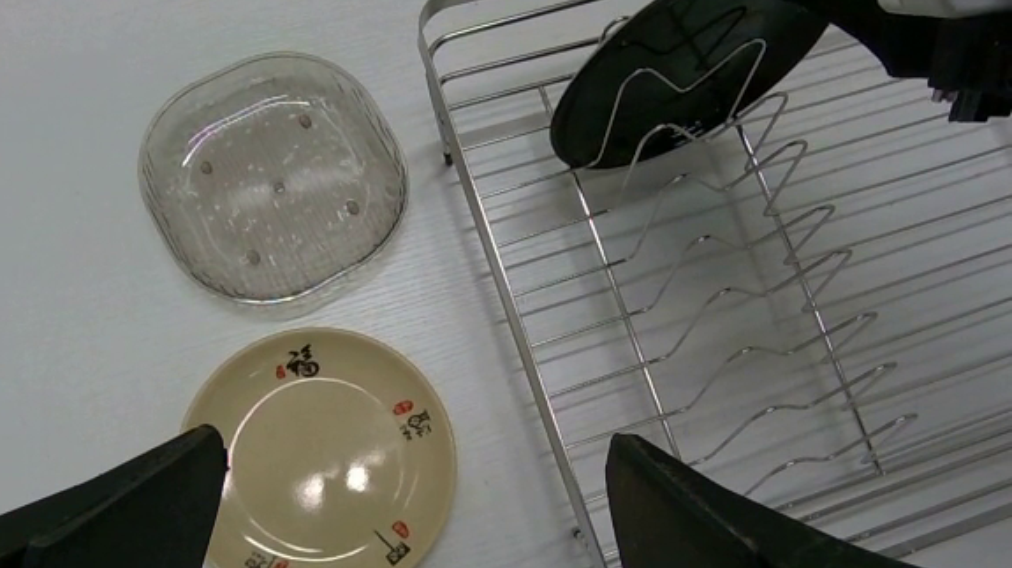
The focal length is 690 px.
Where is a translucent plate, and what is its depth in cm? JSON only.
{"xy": [270, 162], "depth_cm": 41.2}
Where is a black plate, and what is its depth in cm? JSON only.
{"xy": [708, 16], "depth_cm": 31.1}
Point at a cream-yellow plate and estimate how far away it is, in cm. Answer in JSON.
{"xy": [337, 495], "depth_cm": 38.4}
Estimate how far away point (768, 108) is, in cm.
44.3
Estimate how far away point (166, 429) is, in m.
0.39
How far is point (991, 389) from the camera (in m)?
0.42
